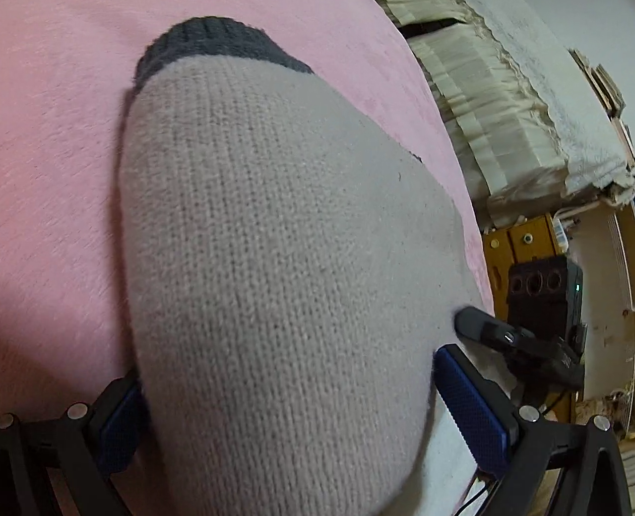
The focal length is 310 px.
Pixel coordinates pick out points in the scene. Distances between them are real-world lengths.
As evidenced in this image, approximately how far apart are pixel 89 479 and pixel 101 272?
6.9cm

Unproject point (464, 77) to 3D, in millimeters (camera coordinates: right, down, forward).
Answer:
(556, -669, 904)

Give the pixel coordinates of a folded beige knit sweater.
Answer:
(284, 271)

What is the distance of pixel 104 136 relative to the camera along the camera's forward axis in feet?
0.307

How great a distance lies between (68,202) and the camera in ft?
0.259

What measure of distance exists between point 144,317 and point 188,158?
0.047 metres

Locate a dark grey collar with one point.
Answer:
(214,43)

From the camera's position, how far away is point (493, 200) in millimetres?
954

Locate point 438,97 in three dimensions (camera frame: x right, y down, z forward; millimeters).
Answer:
(458, -592, 966)

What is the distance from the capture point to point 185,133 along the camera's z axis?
79 millimetres

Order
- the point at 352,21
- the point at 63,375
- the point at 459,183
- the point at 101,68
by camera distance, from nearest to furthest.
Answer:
the point at 63,375 < the point at 101,68 < the point at 352,21 < the point at 459,183

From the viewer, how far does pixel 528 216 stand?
1.046 metres

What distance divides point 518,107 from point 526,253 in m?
0.519

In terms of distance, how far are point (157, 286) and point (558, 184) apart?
1.272 meters

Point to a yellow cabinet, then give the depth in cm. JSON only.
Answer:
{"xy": [522, 246], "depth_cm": 90.3}

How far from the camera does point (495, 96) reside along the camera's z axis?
849 millimetres

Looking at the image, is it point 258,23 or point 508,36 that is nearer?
point 258,23

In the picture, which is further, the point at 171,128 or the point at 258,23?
the point at 258,23

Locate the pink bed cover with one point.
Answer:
(6,147)

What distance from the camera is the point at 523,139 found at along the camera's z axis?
81.1 cm

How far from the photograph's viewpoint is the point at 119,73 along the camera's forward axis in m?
0.103
